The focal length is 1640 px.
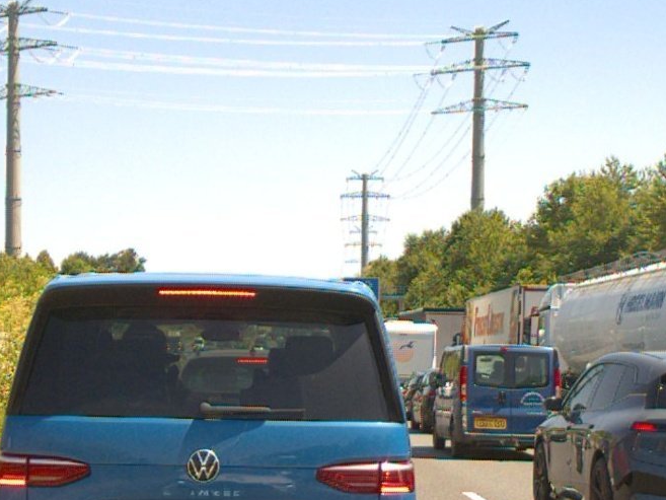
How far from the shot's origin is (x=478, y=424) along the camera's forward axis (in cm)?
2827

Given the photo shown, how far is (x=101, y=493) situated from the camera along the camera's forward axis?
21.4ft

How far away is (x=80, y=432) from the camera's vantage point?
6575 millimetres

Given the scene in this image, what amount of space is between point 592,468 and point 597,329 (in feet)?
69.0

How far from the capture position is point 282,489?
6559mm

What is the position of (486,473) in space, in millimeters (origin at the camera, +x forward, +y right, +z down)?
(24202, 2267, 3155)

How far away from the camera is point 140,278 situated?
6600 mm

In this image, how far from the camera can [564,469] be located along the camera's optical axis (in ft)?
54.0

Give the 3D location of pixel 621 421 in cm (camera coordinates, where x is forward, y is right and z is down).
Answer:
(1402, 247, 139)

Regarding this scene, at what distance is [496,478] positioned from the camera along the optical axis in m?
23.2

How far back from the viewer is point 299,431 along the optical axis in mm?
6647

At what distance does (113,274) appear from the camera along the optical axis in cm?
698

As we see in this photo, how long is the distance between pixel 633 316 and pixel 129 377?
26.8 metres

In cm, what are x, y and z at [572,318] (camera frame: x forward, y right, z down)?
(3858, 561, 155)
